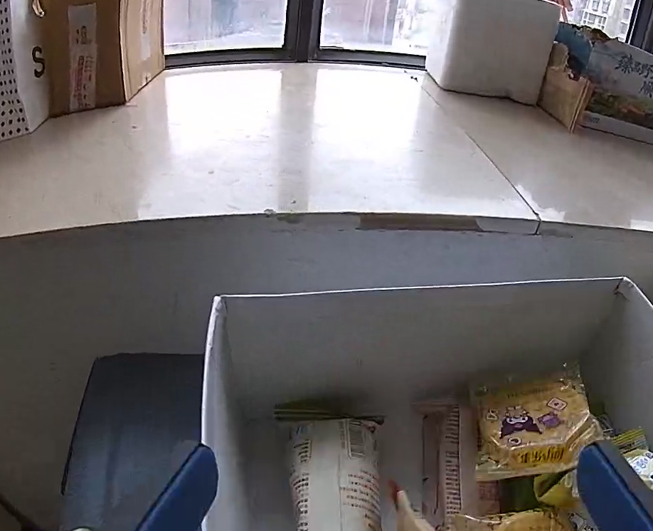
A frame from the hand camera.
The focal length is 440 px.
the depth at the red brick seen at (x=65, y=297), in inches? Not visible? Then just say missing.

missing

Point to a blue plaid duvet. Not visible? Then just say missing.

missing

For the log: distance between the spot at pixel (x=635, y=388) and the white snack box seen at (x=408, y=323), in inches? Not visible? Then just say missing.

7.2 inches

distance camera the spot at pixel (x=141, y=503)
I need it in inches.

3.1 inches

